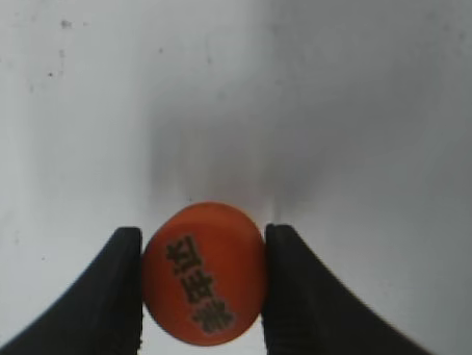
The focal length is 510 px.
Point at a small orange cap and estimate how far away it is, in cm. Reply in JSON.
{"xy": [203, 286], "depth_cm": 10.6}
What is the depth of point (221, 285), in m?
0.106
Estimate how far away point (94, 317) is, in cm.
8.1
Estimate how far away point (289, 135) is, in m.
0.129
